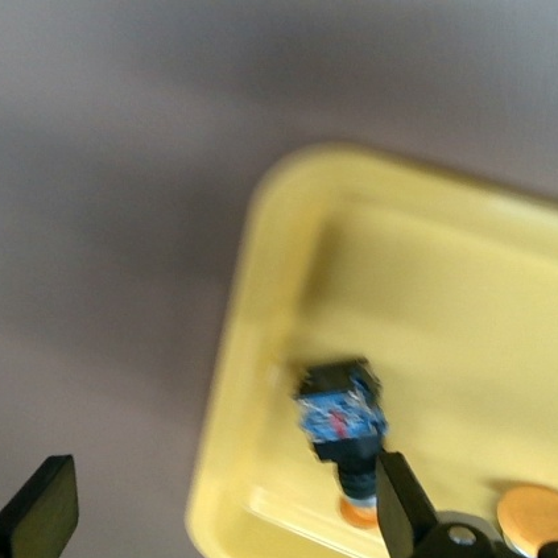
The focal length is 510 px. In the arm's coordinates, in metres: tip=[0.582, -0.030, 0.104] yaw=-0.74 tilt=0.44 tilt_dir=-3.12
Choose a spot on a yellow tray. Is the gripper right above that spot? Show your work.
Yellow tray: pixel (513, 319)
Going straight down, the gripper lands at: (305, 311)
Gap right in the picture ≈ 0.096 m
Gap up in the picture ≈ 0.009 m
Picture right, in the arm's axes = (cos(yaw), sin(yaw)) = (cos(-0.74), sin(-0.74)) = (0.738, -0.674)
Picture up, in the arm's axes = (-sin(yaw), cos(yaw)) = (0.674, 0.738)
Move = gap right · picture right + gap up · picture up = 0.096 · (0.738, -0.674) + 0.009 · (0.674, 0.738) = (0.077, -0.058) m
Goal = tip + move = (0.582, -0.030) + (0.077, -0.058) = (0.659, -0.088) m
Length of the move = √(0.077² + (-0.058)²) = 0.096 m
Lined up (within 0.02 m)? 0.096 ≥ 0.02, so no
